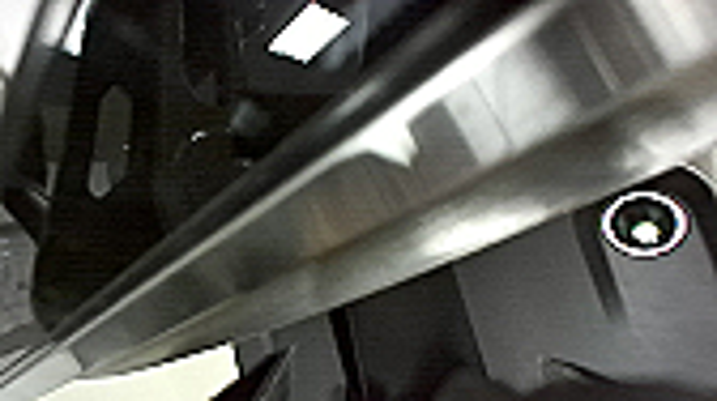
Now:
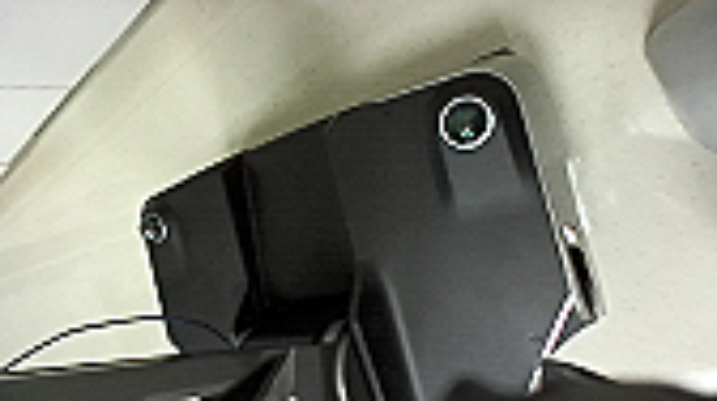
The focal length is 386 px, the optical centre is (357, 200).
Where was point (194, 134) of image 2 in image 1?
hidden
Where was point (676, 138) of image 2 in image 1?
out of view
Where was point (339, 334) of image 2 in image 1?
out of view
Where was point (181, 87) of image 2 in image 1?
hidden
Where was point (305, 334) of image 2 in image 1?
out of view
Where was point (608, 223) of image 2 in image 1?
out of view
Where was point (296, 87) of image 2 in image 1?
hidden
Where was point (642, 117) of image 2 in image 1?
out of view
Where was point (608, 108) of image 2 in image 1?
out of view
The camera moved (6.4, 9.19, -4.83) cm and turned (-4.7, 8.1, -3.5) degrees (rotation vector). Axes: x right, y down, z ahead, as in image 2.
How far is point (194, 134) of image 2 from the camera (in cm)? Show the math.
Match in image 1: hidden, so can't triangulate
Estimated depth ≈ 94.9 cm
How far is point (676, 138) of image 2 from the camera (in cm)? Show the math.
Match in image 1: out of view, so can't triangulate
Estimated depth ≈ 54.3 cm
